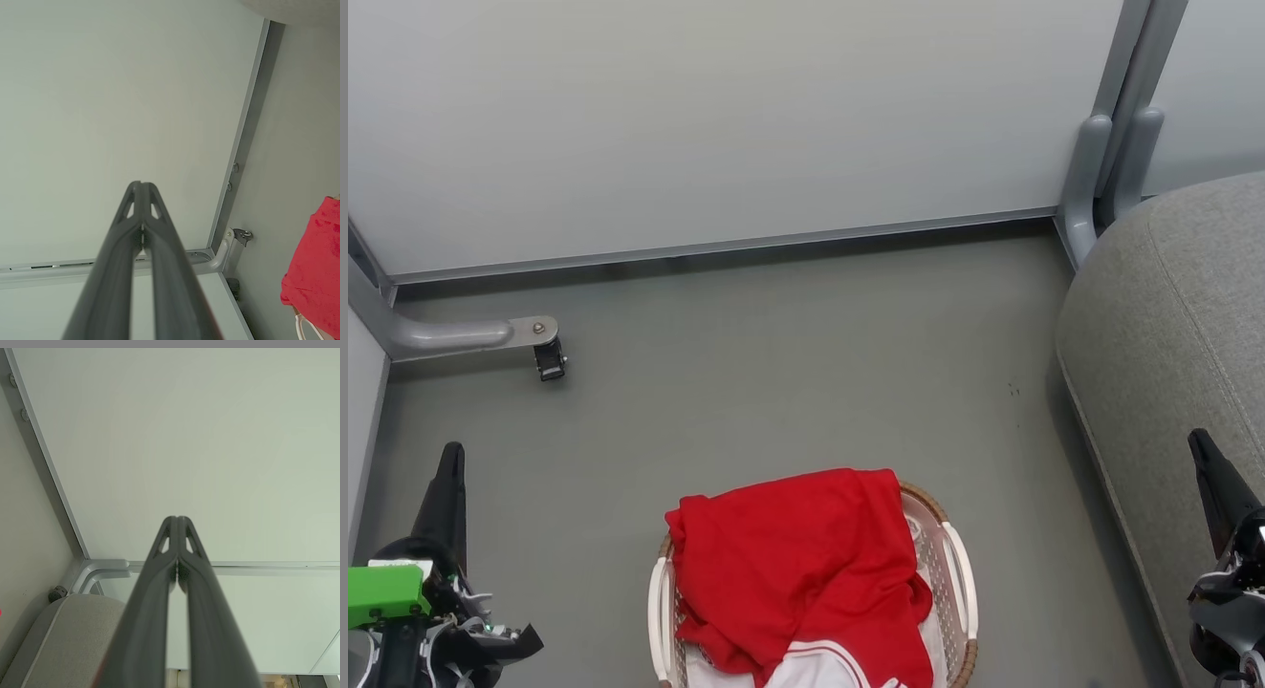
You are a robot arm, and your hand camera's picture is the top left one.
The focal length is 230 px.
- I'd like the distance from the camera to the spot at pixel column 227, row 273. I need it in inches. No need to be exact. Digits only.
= 44
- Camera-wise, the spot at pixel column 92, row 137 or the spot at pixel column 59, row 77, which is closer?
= spot at pixel column 59, row 77
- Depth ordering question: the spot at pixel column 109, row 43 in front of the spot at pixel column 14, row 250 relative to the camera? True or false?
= true
